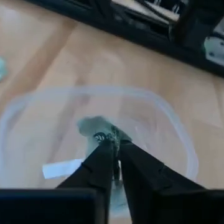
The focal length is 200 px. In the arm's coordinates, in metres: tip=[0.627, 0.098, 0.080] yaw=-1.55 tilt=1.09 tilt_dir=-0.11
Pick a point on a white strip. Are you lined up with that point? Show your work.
White strip: pixel (62, 168)
Going straight down, the gripper lands at: (88, 192)
Gap right in the picture: about -0.023 m
Gap up in the picture: about 0.016 m
Picture right, in the arm's axes = (cos(yaw), sin(yaw)) = (cos(-1.55), sin(-1.55)) = (0.021, -1.000)
Picture up, in the arm's axes = (-sin(yaw), cos(yaw)) = (1.000, 0.021)
Move = gap right * picture right + gap up * picture up = -0.023 * (0.021, -1.000) + 0.016 * (1.000, 0.021) = (0.016, 0.023) m
Goal = tip + move = (0.627, 0.098) + (0.016, 0.023) = (0.643, 0.121) m
Length of the move = sqrt(0.016^2 + 0.023^2) = 0.028 m
Lined up (within 0.02 m)? 0.028 >= 0.02, so no
